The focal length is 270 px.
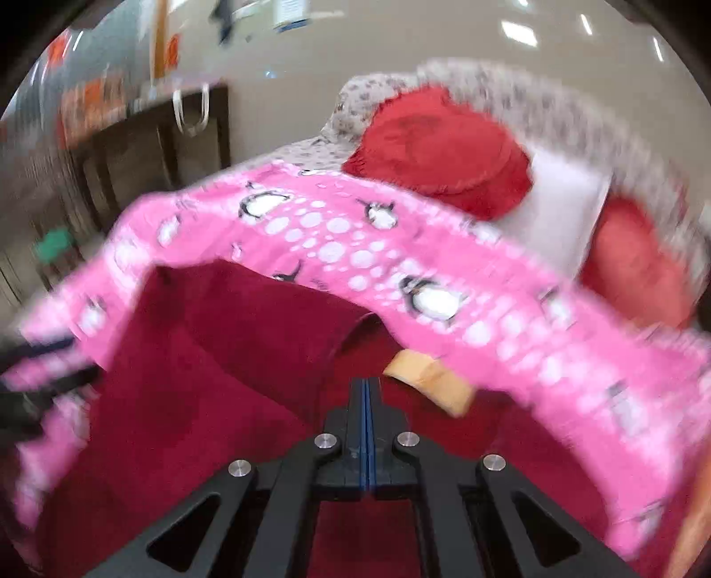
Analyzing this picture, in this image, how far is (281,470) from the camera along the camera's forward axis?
62 millimetres

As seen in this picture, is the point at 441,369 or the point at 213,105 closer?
the point at 441,369

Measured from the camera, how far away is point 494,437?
0.118m

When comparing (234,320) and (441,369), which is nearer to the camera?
(441,369)

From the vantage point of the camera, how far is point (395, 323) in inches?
6.99

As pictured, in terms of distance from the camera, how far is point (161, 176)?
162.7cm

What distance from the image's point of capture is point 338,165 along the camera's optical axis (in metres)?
0.604

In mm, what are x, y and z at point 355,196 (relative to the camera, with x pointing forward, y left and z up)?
(267, 3, 125)

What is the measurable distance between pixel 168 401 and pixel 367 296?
158 millimetres

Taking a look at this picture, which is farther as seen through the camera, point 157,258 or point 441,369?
point 157,258

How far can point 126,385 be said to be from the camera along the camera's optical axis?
141 millimetres

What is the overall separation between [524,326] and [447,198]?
351 mm

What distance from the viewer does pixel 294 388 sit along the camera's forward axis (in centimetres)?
14.1

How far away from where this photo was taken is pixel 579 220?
0.423 meters

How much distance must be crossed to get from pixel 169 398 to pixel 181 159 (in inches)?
90.15

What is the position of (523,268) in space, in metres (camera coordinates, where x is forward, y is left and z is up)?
(0.228, -0.160, 0.046)

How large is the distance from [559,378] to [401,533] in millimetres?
137

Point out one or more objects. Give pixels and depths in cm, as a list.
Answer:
- garment (186,400): 14.5 cm
- tan label (429,378): 13.3 cm
